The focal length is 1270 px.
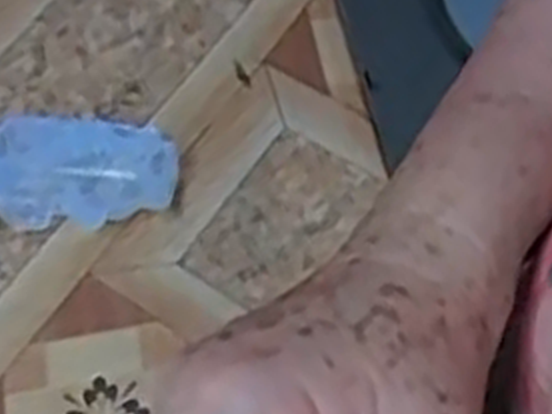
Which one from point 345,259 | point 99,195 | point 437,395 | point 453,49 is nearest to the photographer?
point 437,395

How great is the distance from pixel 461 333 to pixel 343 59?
0.503 ft

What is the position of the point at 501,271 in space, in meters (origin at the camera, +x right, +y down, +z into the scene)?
(0.061, 0.017, 0.346)

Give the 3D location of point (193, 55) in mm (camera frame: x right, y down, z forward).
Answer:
(-30, -55, 463)

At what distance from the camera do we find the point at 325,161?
429 millimetres

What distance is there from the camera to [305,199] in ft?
1.374

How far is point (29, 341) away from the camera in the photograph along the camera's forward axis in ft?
1.305

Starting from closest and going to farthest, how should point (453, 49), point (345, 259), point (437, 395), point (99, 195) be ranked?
point (437, 395), point (345, 259), point (99, 195), point (453, 49)

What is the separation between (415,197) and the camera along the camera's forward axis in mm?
354

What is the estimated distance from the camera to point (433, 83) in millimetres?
1459

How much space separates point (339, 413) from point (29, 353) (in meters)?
0.130

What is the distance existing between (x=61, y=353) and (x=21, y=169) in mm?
72

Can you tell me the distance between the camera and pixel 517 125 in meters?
0.364

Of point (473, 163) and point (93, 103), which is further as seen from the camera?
point (93, 103)

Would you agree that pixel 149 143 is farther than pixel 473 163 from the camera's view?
Yes

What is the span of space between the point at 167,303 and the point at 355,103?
3.87 inches

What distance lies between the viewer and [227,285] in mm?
403

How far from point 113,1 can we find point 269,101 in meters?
0.081

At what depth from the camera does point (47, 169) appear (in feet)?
1.419

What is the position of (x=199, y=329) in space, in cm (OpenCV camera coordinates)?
(-2.4, 3.8, 39.6)

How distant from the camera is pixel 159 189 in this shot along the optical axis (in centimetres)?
42.0

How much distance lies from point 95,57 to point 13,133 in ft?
0.161

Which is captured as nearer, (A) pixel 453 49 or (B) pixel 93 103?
(B) pixel 93 103
